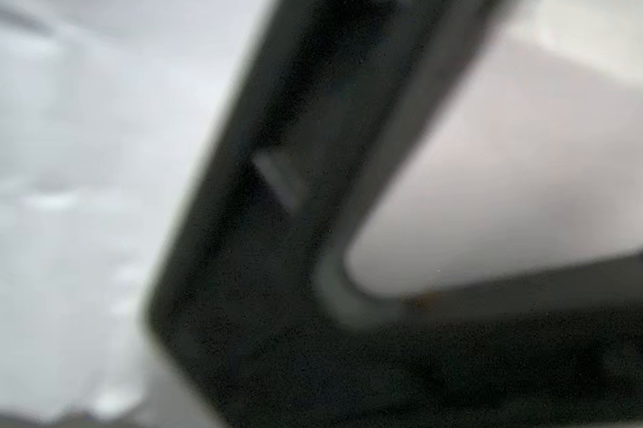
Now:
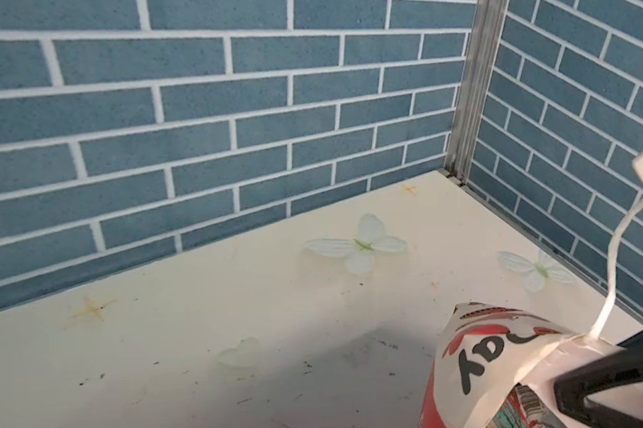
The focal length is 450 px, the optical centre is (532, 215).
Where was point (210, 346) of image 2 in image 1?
out of view
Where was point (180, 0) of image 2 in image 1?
out of view
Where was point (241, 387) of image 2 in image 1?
out of view
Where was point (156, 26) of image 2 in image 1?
out of view
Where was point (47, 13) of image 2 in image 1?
out of view
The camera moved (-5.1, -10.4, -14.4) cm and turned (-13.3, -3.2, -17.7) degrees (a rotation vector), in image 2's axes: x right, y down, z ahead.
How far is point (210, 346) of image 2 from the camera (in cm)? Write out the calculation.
Same point in image 1: out of view, so can't triangulate
Depth ~ 41.2 cm
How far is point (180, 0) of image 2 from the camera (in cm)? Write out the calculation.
Same point in image 1: out of view, so can't triangulate
Depth ~ 39.1 cm
